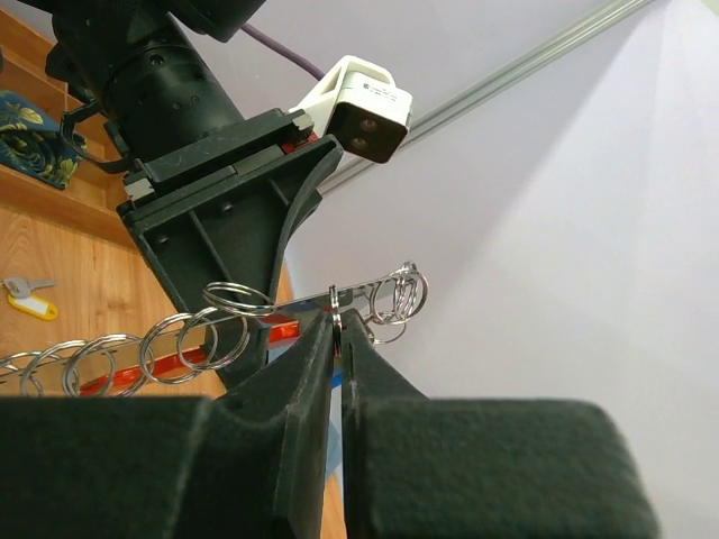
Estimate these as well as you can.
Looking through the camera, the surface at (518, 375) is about 722 millimetres away.
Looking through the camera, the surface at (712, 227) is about 652 millimetres away.
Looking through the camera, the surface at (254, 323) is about 180 millimetres away.
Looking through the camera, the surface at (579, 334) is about 698 millimetres away.
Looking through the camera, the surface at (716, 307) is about 621 millimetres away.
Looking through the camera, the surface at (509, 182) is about 836 millimetres away.
